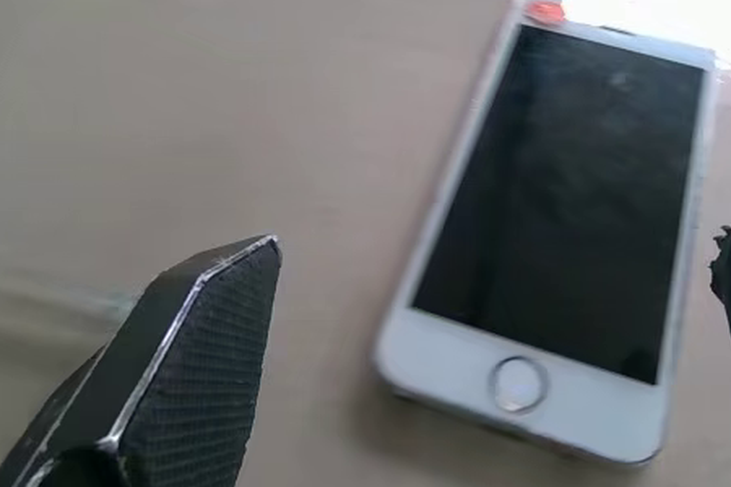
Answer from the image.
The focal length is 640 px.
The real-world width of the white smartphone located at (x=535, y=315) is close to 5.8 centimetres.
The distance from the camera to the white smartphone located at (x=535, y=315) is 13.3 centimetres.
